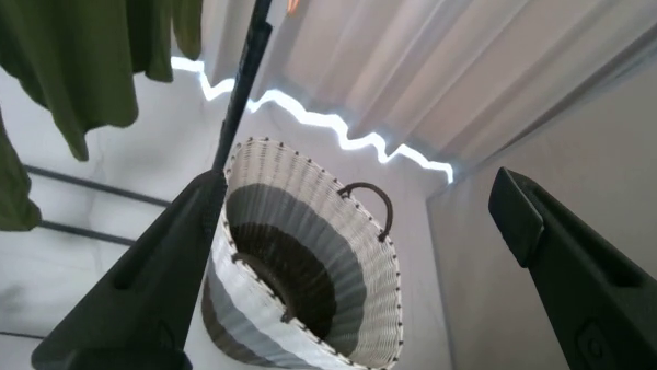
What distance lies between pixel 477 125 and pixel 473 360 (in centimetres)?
93.7

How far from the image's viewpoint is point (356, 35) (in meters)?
1.257

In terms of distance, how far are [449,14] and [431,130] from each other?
0.543 metres

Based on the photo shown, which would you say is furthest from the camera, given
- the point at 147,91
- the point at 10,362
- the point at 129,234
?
the point at 147,91

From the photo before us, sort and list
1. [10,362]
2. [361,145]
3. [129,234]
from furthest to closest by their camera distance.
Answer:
[361,145] → [129,234] → [10,362]

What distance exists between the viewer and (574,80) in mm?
1302

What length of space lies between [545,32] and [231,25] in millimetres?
1080

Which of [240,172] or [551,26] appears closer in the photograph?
[240,172]

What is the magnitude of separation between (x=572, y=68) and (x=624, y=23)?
19.0 cm

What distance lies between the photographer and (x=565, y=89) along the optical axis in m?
1.333

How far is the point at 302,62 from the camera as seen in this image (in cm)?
136.9

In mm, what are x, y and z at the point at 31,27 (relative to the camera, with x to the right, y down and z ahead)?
(-369, -195, 441)

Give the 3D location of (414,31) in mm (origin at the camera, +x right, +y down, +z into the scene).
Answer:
(294, -525, 1197)

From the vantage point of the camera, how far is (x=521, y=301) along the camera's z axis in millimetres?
1049

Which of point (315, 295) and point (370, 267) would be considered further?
point (315, 295)

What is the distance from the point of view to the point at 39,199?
0.959 meters

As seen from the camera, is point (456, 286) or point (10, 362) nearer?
point (10, 362)

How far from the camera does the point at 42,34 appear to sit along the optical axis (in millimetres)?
461

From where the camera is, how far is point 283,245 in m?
1.043

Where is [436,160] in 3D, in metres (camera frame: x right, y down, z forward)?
(0.533, -0.124, 1.734)

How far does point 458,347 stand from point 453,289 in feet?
0.649

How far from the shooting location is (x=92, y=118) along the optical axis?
2.137ft

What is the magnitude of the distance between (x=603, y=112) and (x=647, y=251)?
44.3cm
